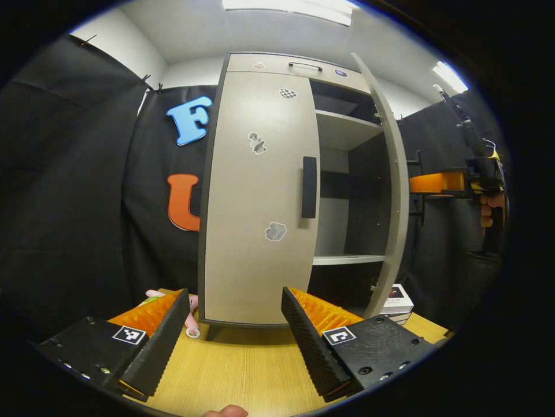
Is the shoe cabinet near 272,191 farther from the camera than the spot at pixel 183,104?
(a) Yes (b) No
b

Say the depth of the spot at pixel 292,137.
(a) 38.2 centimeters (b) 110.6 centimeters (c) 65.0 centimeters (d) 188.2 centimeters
a

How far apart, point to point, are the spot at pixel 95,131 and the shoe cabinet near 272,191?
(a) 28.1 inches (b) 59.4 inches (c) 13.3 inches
a

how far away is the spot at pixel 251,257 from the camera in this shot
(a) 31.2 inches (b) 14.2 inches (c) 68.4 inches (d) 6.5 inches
b

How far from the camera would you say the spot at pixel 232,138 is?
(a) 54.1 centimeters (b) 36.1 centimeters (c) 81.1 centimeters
b

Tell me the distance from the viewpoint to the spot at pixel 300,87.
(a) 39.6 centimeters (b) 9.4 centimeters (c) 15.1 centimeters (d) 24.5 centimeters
a

